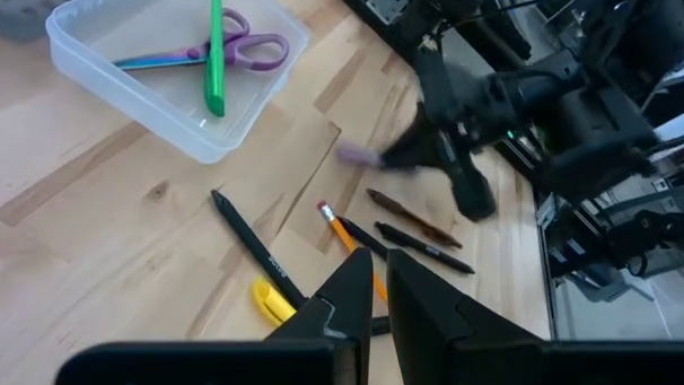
Operator: Checking: how far is point (6, 268) from point (196, 167), in mm? A rough figure will do.
Robot: 124 mm
Operator: How much distance separates the camera from point (20, 257), in mm? A rough figure will do.
Robot: 185 mm
Operator: Based on this photo, what's the distance between point (181, 181) and point (20, 257), in mm? A rough figure will do.
Robot: 99 mm
Operator: In terms of depth, which comes first from the camera: point (6, 268) or point (181, 181)?
Robot: point (6, 268)
Operator: For this image, determine the depth of point (54, 111). In mm, please. A rough figure will do.
Robot: 232 mm
Operator: At what distance from the camera does point (196, 167) appear, in mm? A rough figure will do.
Robot: 274 mm
Operator: I want to know how far point (561, 166) is from the camera. In mm, please. A rough figure will do.
Robot: 273 mm
Operator: How far does point (300, 234) lie from the point of view of this shot, in mm? A rough figure will do.
Robot: 300 mm
